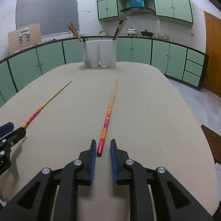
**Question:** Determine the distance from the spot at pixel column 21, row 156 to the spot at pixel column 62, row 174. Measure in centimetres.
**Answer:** 11.1

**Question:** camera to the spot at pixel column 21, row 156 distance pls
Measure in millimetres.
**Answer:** 102

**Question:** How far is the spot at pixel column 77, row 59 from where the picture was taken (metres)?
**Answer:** 1.614

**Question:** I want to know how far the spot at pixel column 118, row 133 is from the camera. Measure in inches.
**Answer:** 5.8

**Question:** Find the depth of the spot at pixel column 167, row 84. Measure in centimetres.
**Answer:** 30.0

